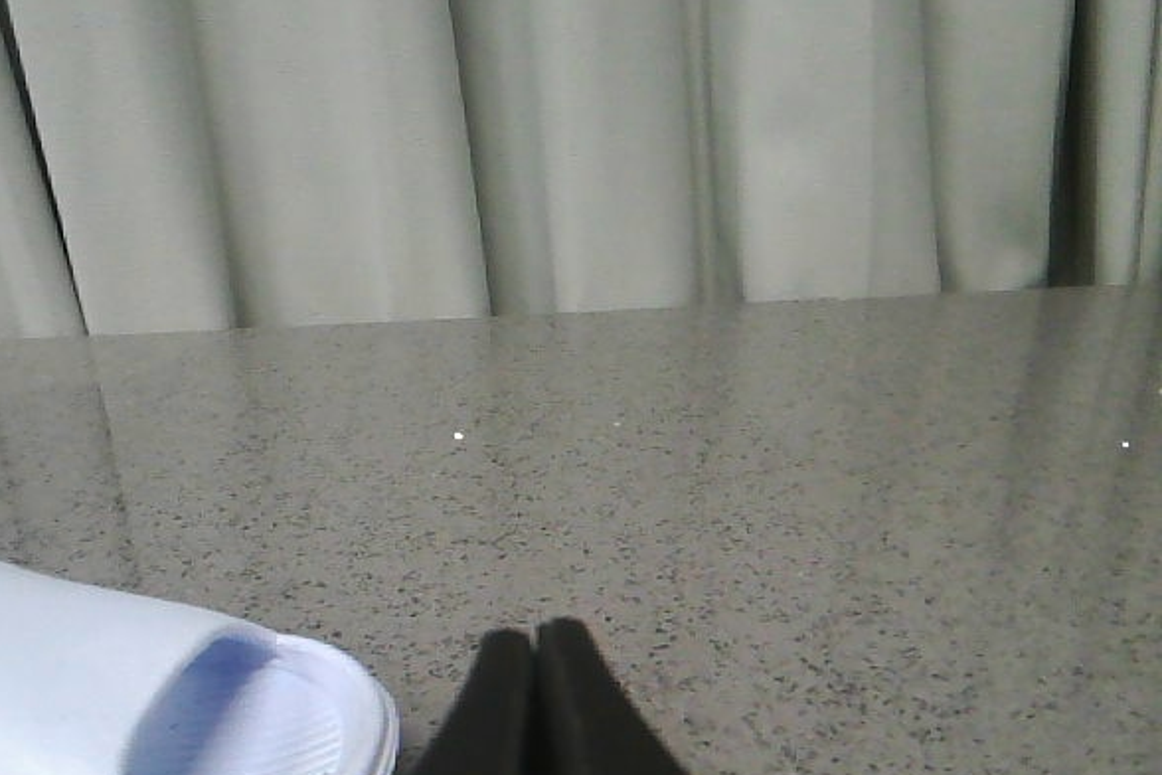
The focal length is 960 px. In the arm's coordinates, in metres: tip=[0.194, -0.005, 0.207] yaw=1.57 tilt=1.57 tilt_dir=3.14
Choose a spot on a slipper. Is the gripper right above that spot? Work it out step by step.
Slipper: pixel (76, 742)
Going straight down, the gripper lands: below the picture
Offset right in the picture ≈ -0.094 m
Offset up in the picture ≈ 0.062 m
Picture right, in the arm's axes = (cos(yaw), sin(yaw)) = (cos(1.57), sin(1.57)) = (0.001, 1.000)
Picture up, in the arm's axes = (-sin(yaw), cos(yaw)) = (-1.000, 0.001)
Move = offset right · picture right + offset up · picture up = -0.094 · (0.001, 1.000) + 0.062 · (-1.000, 0.001) = (-0.062, -0.094) m
Goal = tip + move = (0.194, -0.005) + (-0.062, -0.094) = (0.132, -0.099) m
Distance to move = √((-0.062)² + (-0.094)²) = 0.113 m
Lined up (within 0.02 m)? 0.113 ≥ 0.02, so no
